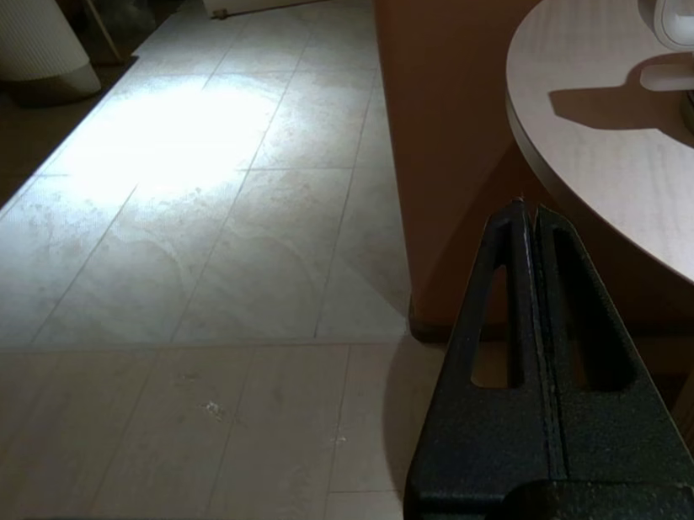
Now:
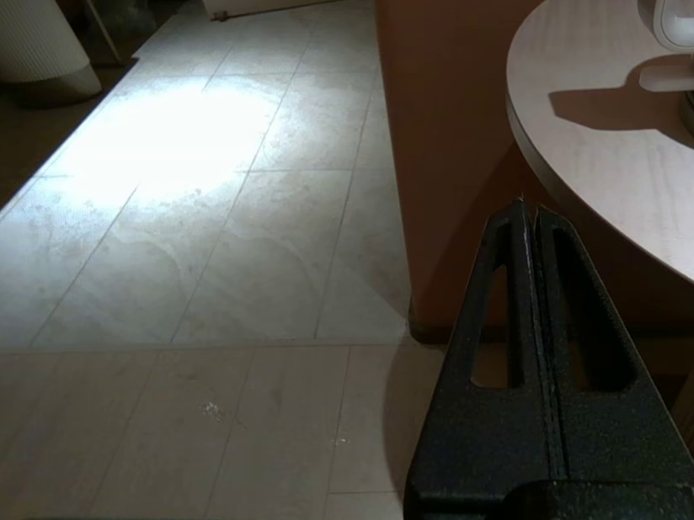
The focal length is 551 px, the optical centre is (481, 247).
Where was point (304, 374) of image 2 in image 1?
[304, 373]
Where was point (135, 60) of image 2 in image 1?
[134, 58]
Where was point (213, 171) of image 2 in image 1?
[213, 169]
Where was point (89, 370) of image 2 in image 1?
[89, 369]
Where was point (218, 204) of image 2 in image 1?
[218, 203]
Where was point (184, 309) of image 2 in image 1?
[184, 308]
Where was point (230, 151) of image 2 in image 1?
[230, 150]
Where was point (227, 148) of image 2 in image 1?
[227, 147]
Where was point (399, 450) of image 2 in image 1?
[399, 449]
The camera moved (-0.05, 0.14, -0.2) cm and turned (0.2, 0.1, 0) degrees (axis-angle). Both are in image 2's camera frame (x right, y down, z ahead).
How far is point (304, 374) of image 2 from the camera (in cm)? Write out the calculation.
In image 1: (304, 373)
Lens distortion: small
Corrected for the turn = (304, 373) rotated by (-0.2, -0.1, 0) degrees = (303, 375)
Disparity in x = 303 - 304 = -1 px, too small to triangulate
Depth ≈ 108.3 cm
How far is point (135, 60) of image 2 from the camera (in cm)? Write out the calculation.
In image 1: (134, 58)
Lens distortion: small
Corrected for the turn = (134, 58) rotated by (-0.2, -0.1, 0) degrees = (133, 60)
Disparity in x = 133 - 135 = -2 px, too small to triangulate
Depth ≈ 202.3 cm
